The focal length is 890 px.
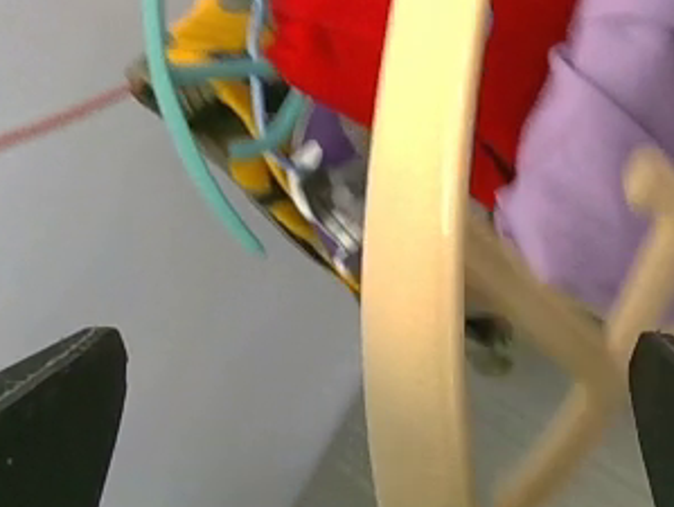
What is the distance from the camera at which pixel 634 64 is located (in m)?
0.263

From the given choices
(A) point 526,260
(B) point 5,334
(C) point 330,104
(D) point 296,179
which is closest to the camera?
(A) point 526,260

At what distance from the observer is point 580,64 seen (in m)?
0.270

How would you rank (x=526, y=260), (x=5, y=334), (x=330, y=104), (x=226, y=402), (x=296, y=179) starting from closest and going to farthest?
(x=526, y=260)
(x=330, y=104)
(x=296, y=179)
(x=5, y=334)
(x=226, y=402)

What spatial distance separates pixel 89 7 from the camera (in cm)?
62.4

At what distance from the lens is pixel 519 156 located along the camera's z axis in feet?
0.891

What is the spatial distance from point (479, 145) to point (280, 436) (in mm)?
551

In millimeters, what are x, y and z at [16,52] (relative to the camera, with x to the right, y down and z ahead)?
(-217, -136, 610)

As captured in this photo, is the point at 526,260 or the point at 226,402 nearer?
the point at 526,260

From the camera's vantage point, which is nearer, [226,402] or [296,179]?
[296,179]

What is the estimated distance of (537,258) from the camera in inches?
9.96

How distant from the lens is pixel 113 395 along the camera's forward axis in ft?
0.484

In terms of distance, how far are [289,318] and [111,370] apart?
636mm

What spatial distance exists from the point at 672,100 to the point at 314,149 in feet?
0.531

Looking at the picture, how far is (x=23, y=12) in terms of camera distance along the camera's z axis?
603 mm

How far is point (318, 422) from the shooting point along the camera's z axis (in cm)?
83.3

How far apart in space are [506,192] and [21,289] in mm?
485

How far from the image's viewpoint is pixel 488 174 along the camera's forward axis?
31.9 centimetres

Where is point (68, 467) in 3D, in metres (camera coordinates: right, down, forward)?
(-0.038, 0.031, 0.128)

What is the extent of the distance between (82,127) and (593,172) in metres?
0.476

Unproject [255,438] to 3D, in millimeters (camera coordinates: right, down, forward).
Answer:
(-72, 167, 805)

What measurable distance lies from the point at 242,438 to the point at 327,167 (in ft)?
1.525
